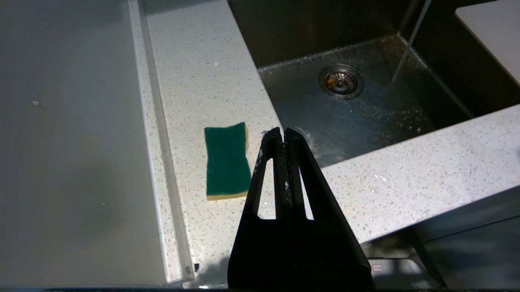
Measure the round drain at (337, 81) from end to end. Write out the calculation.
True span ≈ 11.9 cm
Edges: (319, 81), (362, 81)
Span in pixels = 362 − 319 = 43 px
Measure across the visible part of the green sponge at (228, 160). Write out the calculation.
True span ≈ 5.2 cm
Edges: (207, 163), (246, 159)
Span in pixels = √((246 − 207)² + (163 − 159)²) = 39 px
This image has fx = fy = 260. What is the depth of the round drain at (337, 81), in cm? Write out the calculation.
Distance = focal length × true span ÷ span in pixels = 260 × 11.9 ÷ 43 = 72.0 cm
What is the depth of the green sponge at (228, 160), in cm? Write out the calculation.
Distance = focal length × true span ÷ span in pixels = 260 × 5.2 ÷ 39 = 34.7 cm
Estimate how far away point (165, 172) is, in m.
0.295
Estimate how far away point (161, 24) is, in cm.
47.3
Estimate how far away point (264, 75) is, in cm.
71.3
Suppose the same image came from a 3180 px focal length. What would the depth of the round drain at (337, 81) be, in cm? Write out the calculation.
Distance = focal length × true span ÷ span in pixels = 3180 × 11.9 ÷ 43 = 880.0 cm
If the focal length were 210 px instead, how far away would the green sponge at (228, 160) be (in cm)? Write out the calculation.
Distance = focal length × true span ÷ span in pixels = 210 × 5.2 ÷ 39 = 28.0 cm
